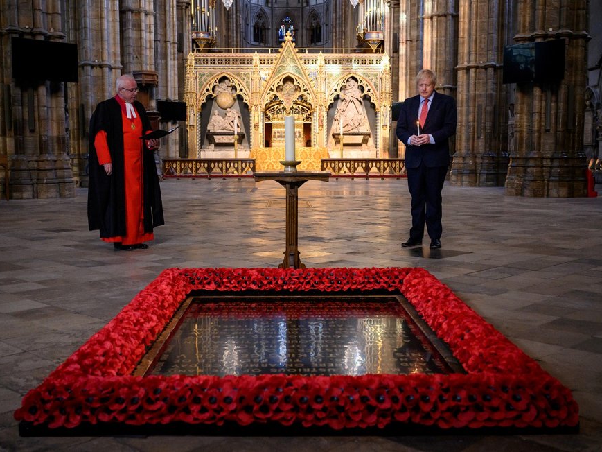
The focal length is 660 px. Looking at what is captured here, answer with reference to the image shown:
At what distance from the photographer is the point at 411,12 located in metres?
27.8

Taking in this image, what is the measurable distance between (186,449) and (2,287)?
3421 mm

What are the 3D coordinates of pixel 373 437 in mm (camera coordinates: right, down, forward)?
(272, 800, 2511)

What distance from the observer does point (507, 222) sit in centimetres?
972

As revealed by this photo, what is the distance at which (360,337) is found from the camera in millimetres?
3710

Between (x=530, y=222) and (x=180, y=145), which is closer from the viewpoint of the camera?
(x=530, y=222)

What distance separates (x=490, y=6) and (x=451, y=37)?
13.1ft

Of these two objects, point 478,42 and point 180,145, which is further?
point 180,145

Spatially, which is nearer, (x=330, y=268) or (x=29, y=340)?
(x=29, y=340)

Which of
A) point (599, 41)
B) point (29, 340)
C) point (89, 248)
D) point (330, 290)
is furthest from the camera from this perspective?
point (599, 41)

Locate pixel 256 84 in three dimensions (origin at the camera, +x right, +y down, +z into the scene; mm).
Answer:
(-1907, -6096, 28617)

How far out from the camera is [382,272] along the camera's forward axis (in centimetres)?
487

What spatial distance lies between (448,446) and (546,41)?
525 inches

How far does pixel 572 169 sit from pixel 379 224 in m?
7.25

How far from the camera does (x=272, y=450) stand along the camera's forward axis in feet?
7.87

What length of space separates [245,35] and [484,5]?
31760 mm

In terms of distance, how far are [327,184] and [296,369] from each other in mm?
17983

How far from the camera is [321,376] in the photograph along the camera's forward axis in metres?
2.62

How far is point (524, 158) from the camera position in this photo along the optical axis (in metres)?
15.1

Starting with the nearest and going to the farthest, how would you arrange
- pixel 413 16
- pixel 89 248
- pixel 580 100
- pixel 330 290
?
1. pixel 330 290
2. pixel 89 248
3. pixel 580 100
4. pixel 413 16

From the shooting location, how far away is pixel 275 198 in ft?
48.1

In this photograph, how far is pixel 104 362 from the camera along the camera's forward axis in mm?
2921

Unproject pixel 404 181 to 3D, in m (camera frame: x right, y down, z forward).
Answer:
(3.60, -1.56, 23.14)
